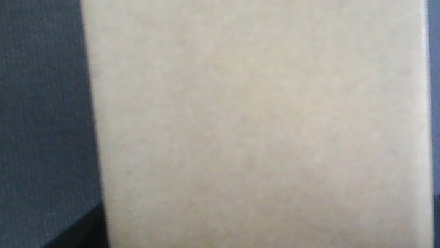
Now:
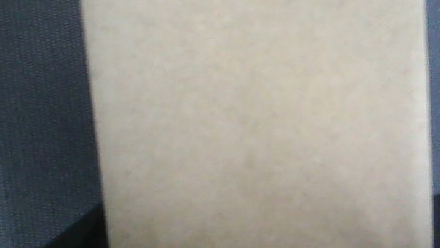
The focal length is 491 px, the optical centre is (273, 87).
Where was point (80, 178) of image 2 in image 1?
[11, 195]
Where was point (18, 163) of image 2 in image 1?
out of view
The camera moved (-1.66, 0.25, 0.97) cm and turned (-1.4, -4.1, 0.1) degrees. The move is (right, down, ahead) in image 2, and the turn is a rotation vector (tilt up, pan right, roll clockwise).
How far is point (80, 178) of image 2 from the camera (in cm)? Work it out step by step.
Same point in image 1: (11, 195)
Lens distortion: small
Corrected for the turn = (11, 195) rotated by (1.4, 4.1, -0.1) degrees = (56, 179)
Shift in x = 56 − 80 = -24 px
Pixels from centre = 56 − 273 = -217 px
Depth = (focal length × move right − pixels from centre × move ahead) ÷ shift = (491 × (-1.66) − (-217) × 0.97) ÷ (-24) = (-815.06 − (-210.49)) ÷ (-24) = -604.57 ÷ (-24) = 25.2 cm
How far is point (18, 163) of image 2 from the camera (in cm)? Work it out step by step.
Same point in image 1: out of view, so can't triangulate
Depth by eye ≈ 24.1 cm
